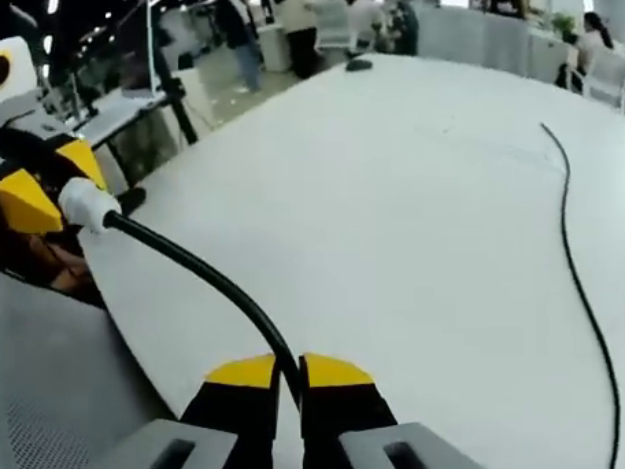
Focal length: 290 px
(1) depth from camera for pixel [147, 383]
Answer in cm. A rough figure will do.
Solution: 26 centimeters or so.
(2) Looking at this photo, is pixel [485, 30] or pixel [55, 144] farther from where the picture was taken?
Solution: That's pixel [485, 30].
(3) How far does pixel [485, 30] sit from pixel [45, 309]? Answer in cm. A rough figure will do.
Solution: ~138 centimeters
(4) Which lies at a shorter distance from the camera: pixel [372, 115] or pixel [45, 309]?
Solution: Pixel [45, 309].
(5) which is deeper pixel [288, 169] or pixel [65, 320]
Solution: That's pixel [288, 169].
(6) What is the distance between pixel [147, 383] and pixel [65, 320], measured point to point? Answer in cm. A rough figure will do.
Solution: Just about 13 centimeters.
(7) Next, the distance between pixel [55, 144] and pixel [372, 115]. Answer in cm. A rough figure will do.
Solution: I get 58 centimeters.
